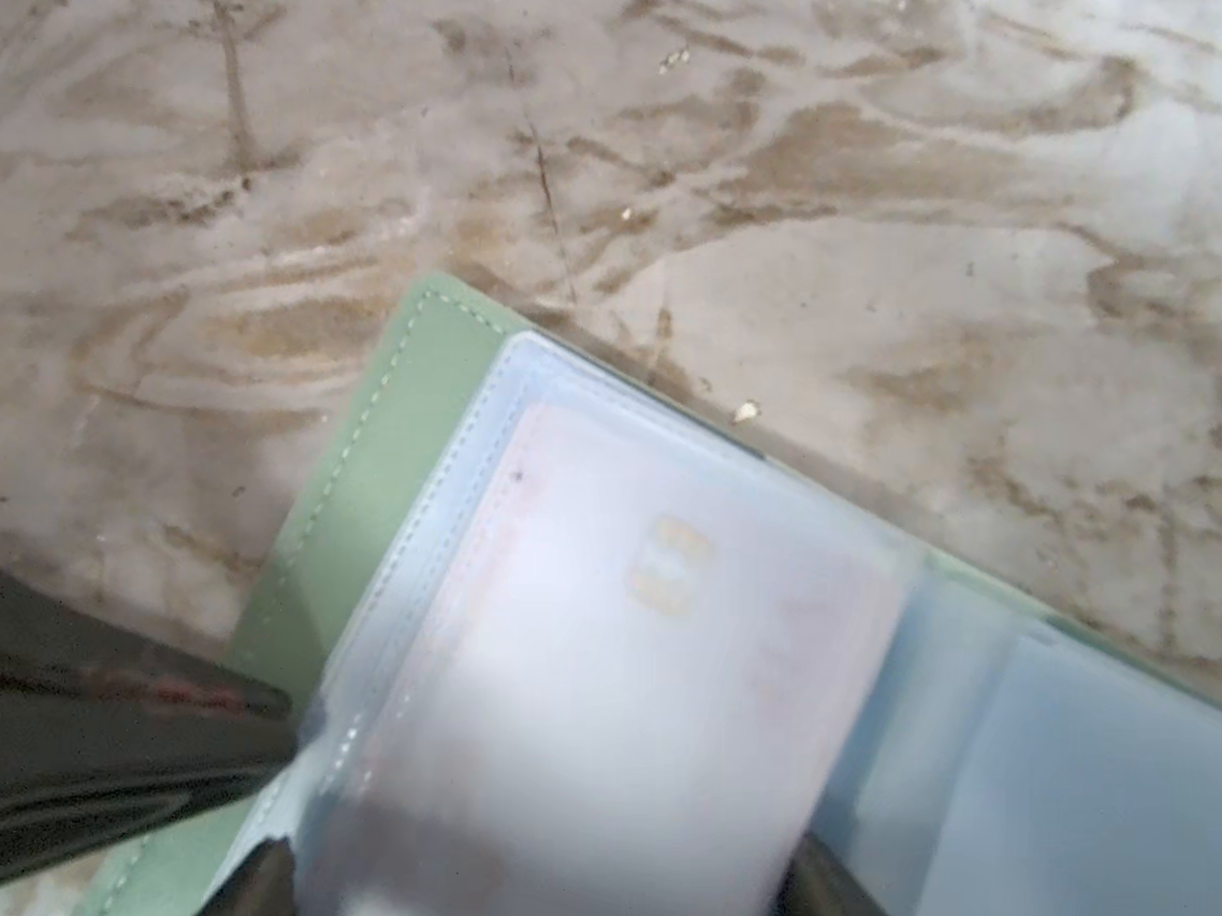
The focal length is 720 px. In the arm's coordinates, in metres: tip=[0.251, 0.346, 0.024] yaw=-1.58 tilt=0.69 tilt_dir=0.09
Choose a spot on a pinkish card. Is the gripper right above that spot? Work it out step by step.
Pinkish card: pixel (615, 675)
Going straight down, the gripper lands at: (529, 874)
Gap right in the picture ≈ 0.012 m
Gap up in the picture ≈ 0.023 m
Picture right, in the arm's axes = (cos(yaw), sin(yaw)) = (cos(-1.58), sin(-1.58)) = (-0.009, -1.000)
Picture up, in the arm's axes = (-sin(yaw), cos(yaw)) = (1.000, -0.009)
Move = gap right × picture right + gap up × picture up = 0.012 × (-0.009, -1.000) + 0.023 × (1.000, -0.009) = (0.023, -0.012) m
Target = tip + move = (0.251, 0.346) + (0.023, -0.012) = (0.274, 0.334) m
Distance to move = √(0.023² + (-0.012)²) = 0.026 m
Lined up (within 0.02 m)? 0.026 ≥ 0.02, so no
